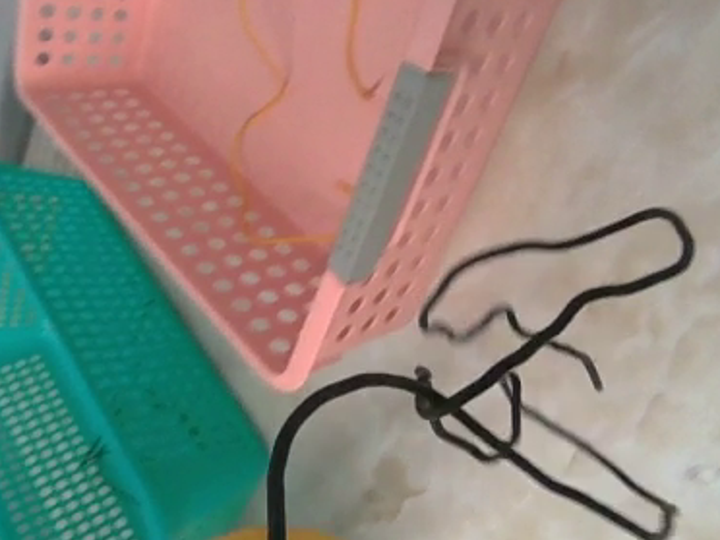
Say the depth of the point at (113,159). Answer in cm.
Approximately 41.1 cm.

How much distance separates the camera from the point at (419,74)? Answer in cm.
About 23.2 cm.

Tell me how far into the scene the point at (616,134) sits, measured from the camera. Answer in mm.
281 mm.

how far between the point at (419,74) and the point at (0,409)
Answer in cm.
Roughly 54.5 cm.

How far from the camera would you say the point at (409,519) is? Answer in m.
I'd estimate 0.386 m.

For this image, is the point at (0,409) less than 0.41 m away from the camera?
no

